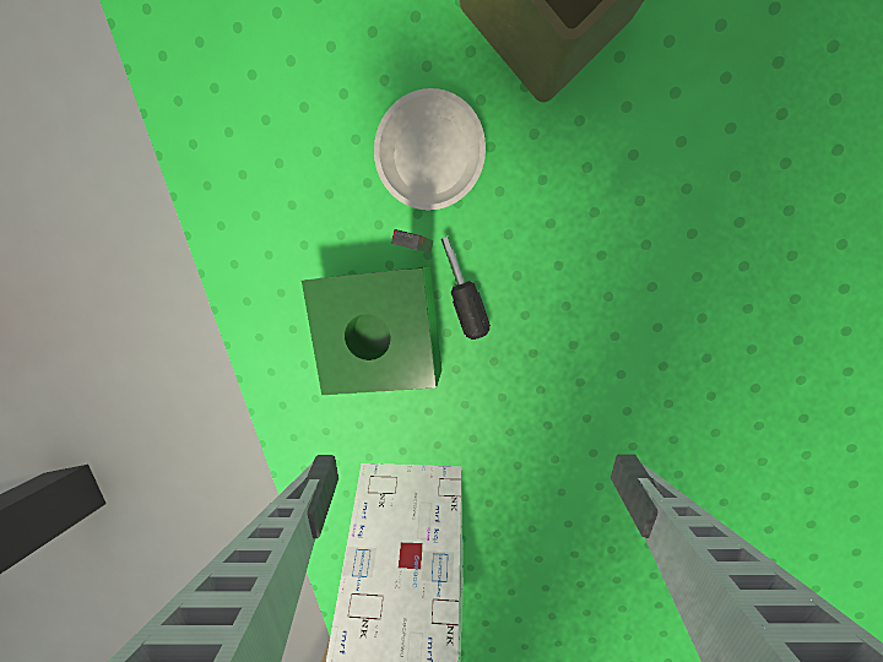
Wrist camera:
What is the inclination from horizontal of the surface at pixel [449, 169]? 0 degrees
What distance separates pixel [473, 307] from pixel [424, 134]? 12.4 centimetres
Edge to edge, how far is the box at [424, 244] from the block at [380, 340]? 1.0 centimetres
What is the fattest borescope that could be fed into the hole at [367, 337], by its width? 3.2 centimetres
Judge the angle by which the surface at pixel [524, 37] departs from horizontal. 90 degrees
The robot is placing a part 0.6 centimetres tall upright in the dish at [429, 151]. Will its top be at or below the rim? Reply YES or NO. YES
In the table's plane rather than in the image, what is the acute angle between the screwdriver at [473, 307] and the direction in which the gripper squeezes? 70 degrees
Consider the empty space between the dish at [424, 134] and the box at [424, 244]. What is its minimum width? 1.8 centimetres
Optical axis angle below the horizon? 77 degrees
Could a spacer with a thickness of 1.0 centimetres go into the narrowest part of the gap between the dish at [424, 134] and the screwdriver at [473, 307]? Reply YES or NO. YES
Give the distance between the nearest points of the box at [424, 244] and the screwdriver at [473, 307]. 0.6 centimetres
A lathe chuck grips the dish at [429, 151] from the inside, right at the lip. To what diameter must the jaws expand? 6.8 centimetres
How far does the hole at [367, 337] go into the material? 2.1 centimetres
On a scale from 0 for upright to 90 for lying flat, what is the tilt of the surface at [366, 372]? 90 degrees
